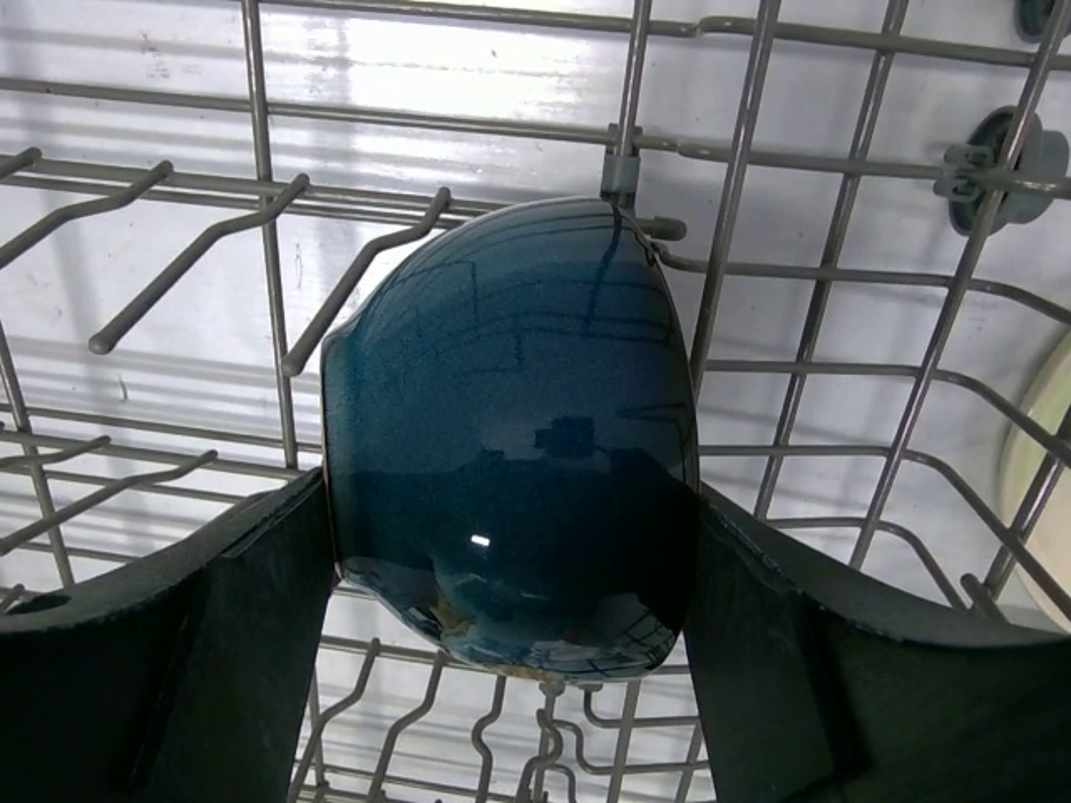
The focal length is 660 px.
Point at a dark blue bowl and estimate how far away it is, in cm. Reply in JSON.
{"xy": [511, 419], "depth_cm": 12.0}
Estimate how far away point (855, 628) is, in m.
0.064
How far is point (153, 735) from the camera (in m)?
0.073
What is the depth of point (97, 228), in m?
0.250
